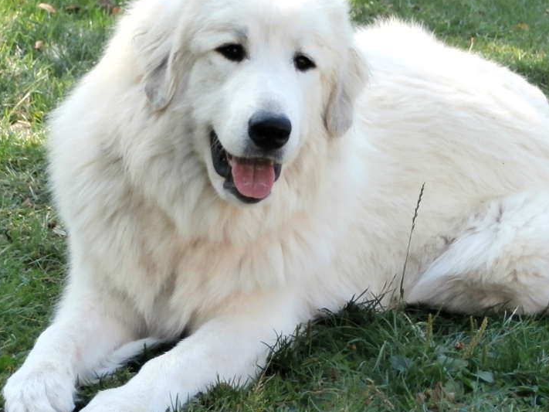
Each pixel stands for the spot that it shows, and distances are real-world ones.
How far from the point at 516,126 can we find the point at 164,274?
180cm

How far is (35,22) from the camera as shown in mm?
6050

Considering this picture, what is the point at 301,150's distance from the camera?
3331mm

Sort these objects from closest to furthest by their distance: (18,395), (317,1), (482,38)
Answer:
(18,395), (317,1), (482,38)

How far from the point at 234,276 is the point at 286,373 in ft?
1.27

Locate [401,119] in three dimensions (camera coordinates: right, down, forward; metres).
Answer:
(0.55, -0.37, 4.08)

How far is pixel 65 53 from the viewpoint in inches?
224

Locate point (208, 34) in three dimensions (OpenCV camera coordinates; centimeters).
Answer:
(-22, -57, 313)

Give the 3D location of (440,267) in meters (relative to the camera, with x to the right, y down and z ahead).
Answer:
(0.69, 0.26, 3.93)

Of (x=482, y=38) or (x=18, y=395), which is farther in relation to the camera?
(x=482, y=38)

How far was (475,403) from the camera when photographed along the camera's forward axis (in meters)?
3.05

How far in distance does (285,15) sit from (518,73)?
403 centimetres

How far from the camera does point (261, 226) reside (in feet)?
11.0

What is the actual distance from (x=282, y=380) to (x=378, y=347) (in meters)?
0.40

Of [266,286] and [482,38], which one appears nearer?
[266,286]

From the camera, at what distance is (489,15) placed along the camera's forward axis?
8276 millimetres

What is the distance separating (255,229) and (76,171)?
676 millimetres

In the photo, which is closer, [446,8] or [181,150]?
[181,150]

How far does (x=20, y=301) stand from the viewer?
358 cm

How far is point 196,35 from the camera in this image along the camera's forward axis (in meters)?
3.15

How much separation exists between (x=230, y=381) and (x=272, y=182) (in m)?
0.68

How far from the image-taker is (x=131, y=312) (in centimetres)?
342

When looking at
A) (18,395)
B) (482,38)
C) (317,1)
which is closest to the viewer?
(18,395)
